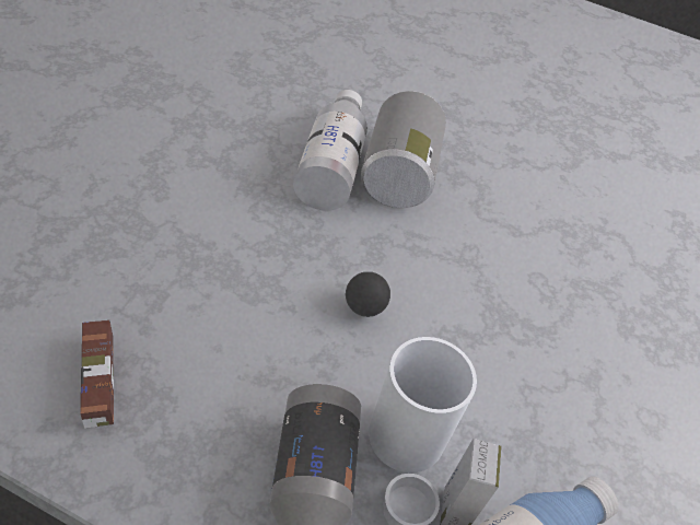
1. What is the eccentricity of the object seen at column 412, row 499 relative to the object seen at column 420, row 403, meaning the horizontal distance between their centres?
6 cm
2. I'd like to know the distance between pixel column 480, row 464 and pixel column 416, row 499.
8 cm
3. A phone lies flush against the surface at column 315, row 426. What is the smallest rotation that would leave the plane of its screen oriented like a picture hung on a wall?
79°
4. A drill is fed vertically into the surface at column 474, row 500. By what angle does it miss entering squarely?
90°
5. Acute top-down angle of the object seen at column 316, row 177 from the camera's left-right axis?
80°
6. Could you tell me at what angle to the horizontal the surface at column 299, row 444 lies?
32°
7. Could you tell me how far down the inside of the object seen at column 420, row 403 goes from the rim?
8 cm
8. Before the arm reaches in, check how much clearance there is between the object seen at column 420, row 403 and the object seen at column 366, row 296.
8 cm
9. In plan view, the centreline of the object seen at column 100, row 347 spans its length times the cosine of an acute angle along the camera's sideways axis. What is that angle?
77°
